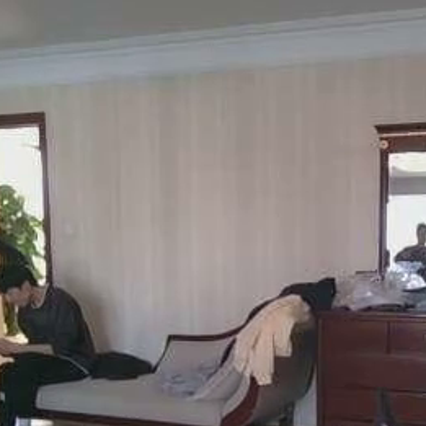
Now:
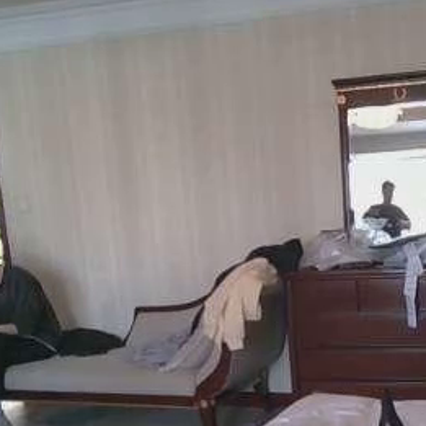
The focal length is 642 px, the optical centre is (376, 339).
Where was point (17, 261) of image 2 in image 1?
[58, 283]
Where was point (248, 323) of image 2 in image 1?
[278, 359]
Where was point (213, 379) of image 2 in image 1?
[239, 411]
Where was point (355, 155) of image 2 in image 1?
[392, 197]
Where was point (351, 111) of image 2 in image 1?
[392, 156]
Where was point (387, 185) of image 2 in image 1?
[422, 226]
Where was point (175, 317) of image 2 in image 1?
[206, 347]
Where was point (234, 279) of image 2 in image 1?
[267, 314]
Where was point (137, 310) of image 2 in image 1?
[170, 338]
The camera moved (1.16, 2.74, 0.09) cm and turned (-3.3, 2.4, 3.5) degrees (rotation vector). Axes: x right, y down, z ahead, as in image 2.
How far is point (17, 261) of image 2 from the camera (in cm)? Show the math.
In image 1: (58, 283)
Lens distortion: small
Without the rotation = (58, 283) rotated by (3.3, -2.4, -3.5) degrees = (18, 265)
Disparity in y = 265 - 261 = 4 px, too small to triangulate
Depth by eye ~ 436.1 cm
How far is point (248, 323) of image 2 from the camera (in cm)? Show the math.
In image 1: (278, 359)
Lens distortion: small
Without the rotation = (278, 359) rotated by (3.3, -2.4, -3.5) degrees = (251, 329)
Disparity in y = 329 - 323 = 6 px, too small to triangulate
Depth by eye ~ 324.0 cm
